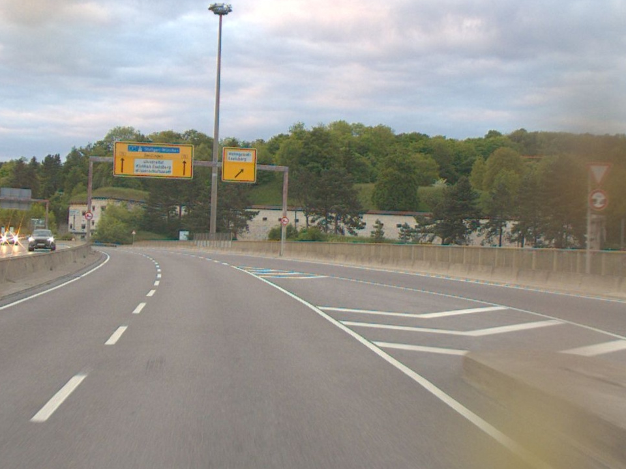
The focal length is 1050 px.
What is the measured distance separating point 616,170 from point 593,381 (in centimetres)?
2329

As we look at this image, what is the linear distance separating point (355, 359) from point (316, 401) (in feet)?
11.5

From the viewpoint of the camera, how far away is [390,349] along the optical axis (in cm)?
1471

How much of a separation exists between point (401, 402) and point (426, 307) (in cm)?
1335

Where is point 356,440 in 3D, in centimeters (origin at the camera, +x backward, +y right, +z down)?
(-808, 33, 150)

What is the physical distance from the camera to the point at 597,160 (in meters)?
31.9

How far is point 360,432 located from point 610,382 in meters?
2.48

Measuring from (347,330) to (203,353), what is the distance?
404cm

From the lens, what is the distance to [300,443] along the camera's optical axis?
317 inches

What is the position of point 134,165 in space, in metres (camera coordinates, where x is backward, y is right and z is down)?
(-76.17, -13.05, -4.81)

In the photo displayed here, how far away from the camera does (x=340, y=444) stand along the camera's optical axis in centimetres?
794

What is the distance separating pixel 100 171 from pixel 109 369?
2566 inches

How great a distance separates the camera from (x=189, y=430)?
8.41 meters

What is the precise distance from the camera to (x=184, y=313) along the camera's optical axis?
20805mm

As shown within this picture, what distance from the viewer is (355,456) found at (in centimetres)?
752

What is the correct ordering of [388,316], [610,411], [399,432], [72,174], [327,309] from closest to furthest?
1. [610,411]
2. [399,432]
3. [388,316]
4. [327,309]
5. [72,174]

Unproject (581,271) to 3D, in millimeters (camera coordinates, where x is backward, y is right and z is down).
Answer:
(-32165, 8059, 1073)

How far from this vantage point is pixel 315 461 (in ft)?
24.0

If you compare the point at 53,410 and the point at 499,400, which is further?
the point at 499,400

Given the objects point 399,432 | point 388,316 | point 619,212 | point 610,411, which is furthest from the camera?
point 619,212

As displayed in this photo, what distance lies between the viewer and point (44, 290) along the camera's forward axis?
28.3 m

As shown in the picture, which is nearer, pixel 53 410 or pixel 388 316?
pixel 53 410
